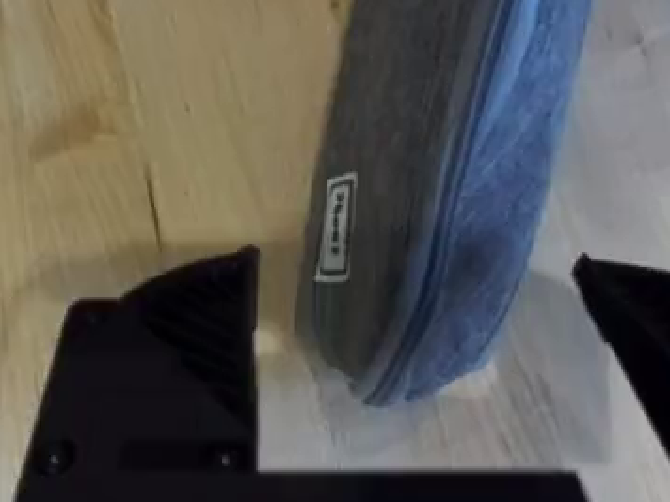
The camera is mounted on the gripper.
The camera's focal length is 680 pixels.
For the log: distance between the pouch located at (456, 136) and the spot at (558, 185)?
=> approximately 10.4 centimetres
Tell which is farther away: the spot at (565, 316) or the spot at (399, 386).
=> the spot at (565, 316)
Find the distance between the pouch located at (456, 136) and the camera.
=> approximately 19.8 centimetres
